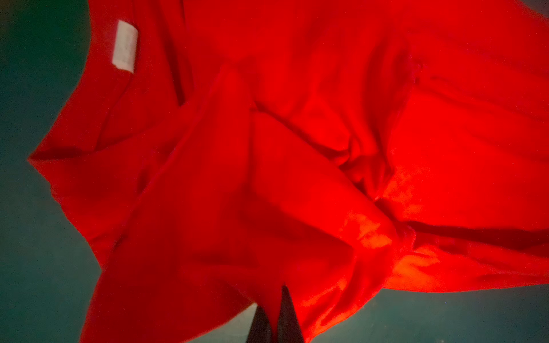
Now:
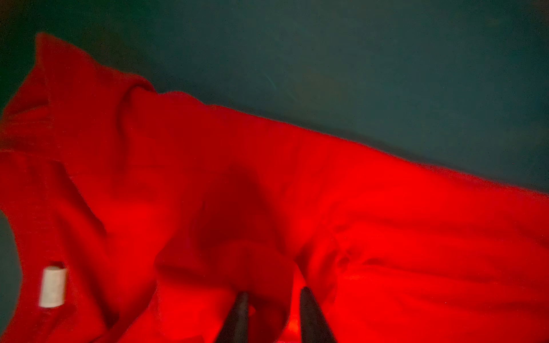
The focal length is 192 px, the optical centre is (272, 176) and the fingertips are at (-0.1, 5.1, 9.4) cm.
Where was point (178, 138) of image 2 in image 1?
out of view
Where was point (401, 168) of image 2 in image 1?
out of view
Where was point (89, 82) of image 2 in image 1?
out of view
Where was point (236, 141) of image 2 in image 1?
out of view
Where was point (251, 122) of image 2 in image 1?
out of view
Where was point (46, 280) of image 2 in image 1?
[120, 34]
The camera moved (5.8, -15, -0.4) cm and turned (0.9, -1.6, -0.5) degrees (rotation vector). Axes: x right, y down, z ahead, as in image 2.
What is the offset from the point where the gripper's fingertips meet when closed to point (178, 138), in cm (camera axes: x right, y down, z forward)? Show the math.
Match in image 1: out of view, so can't triangulate
Depth ≈ 12.6 cm
Right of the camera = (x - centre x) * depth / focal length = (178 - 272) * 12.6 / 192 = -6.2 cm
Down from the camera = (y - centre y) * depth / focal length = (138 - 176) * 12.6 / 192 = -2.5 cm
Offset = (right, down, depth) - fingertips = (-6.2, -2.5, 12.6) - (-0.1, 5.1, 9.4) = (-6.1, -7.6, 3.2) cm
Would closing now pinch that exact spot? no
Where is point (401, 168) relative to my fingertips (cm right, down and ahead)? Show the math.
Match in image 1: out of view, so can't triangulate
Depth ≈ 16.7 cm
Right of the camera = (x - centre x) * depth / focal length = (401 - 272) * 16.7 / 192 = 11.2 cm
Down from the camera = (y - centre y) * depth / focal length = (168 - 176) * 16.7 / 192 = -0.7 cm
Offset = (right, down, depth) - fingertips = (11.2, -0.7, 16.7) - (-0.1, 5.1, 9.4) = (11.3, -5.8, 7.3) cm
Would closing now pinch that exact spot? no
